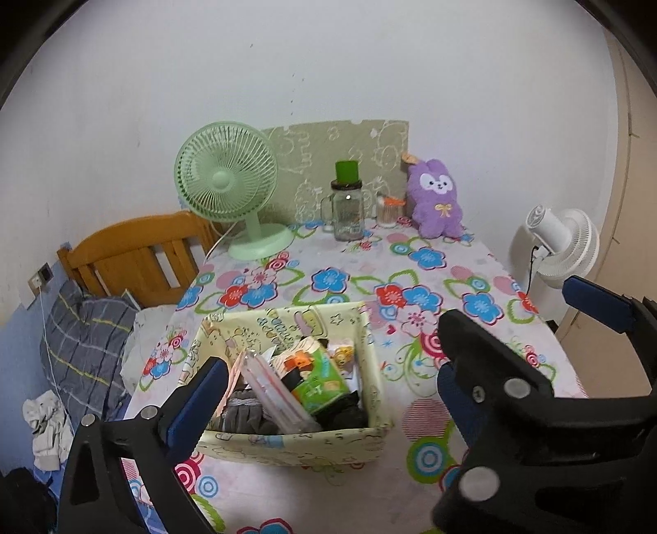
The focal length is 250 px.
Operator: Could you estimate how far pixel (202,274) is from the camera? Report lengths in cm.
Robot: 54.1 centimeters
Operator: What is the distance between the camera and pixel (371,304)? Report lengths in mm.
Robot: 415 millimeters
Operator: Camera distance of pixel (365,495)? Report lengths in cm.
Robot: 18.8 centimeters
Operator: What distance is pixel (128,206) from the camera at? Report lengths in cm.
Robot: 62.0 centimeters
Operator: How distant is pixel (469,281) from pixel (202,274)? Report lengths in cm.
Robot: 58.1 centimeters
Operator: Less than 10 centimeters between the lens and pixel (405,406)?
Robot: Nope
